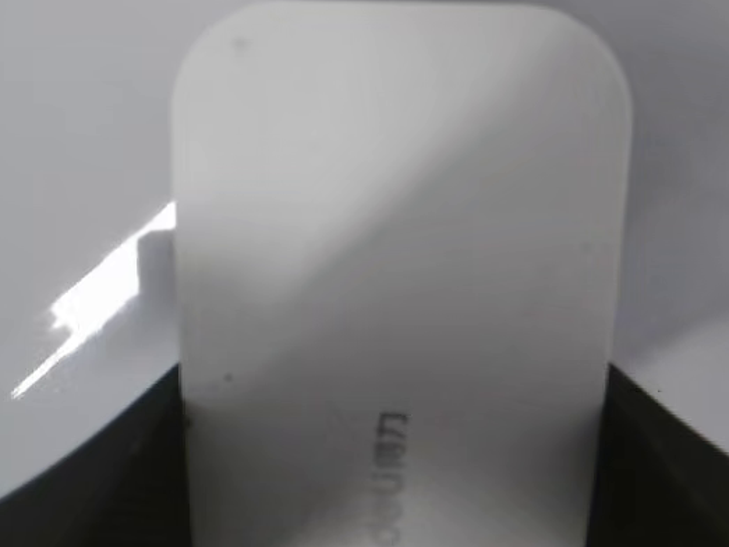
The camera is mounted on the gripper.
### Tell me whether the surface at 703,148 is closer to the camera than the white block at 397,296. (yes/no)
no

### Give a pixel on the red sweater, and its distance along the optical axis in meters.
I'd need a view that shows the red sweater, and this one doesn't.

### Please tell me the depth of the surface at 410,113 as seen from the camera. Answer in meters.
Roughly 0.090 meters.

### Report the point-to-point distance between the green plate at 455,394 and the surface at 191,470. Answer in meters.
I can't tell, because I don't see any green plate.

### Depth estimate for the surface at 570,408, please. Answer in meters.
0.098 meters or so.

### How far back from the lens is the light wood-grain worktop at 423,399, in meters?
I don't see a light wood-grain worktop.

